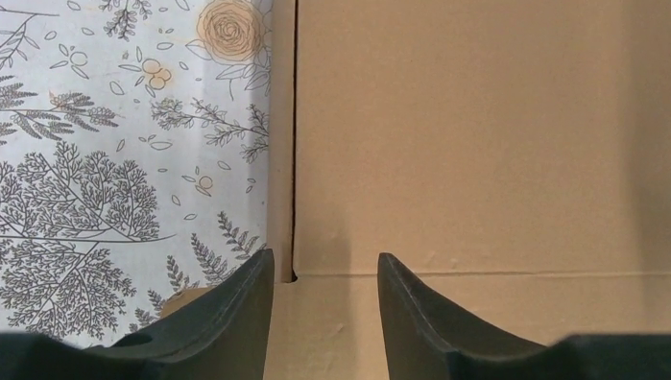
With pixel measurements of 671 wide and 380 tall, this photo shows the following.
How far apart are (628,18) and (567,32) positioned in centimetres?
4.8

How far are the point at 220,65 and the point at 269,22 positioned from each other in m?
0.041

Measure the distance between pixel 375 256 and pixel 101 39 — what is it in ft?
0.626

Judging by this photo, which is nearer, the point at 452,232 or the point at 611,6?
the point at 452,232

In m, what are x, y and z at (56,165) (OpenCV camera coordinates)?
(-0.149, -0.013, 0.217)

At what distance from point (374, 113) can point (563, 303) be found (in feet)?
0.465

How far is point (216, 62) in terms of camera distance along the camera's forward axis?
9.63 inches

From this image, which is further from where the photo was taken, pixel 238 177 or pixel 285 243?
pixel 238 177

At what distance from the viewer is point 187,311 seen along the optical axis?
0.090m

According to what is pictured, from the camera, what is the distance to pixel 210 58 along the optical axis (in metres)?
0.244

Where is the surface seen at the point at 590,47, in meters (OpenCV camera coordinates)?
(0.146, -0.081, 0.238)

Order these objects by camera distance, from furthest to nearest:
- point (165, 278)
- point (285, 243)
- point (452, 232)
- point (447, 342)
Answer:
point (165, 278) → point (452, 232) → point (285, 243) → point (447, 342)

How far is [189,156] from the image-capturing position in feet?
0.774

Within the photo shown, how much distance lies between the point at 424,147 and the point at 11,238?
0.707ft

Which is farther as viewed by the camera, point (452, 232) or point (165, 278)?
point (165, 278)

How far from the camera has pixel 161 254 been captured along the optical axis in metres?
0.227

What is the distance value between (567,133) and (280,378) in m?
0.195

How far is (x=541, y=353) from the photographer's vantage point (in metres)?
0.038

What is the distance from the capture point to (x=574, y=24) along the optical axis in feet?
0.774

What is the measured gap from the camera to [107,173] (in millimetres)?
224

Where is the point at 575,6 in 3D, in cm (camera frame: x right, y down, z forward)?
(13.6, -10.4, 23.8)

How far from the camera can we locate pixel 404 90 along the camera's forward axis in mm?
202

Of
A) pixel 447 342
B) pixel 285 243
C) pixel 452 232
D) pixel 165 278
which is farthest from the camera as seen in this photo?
pixel 165 278
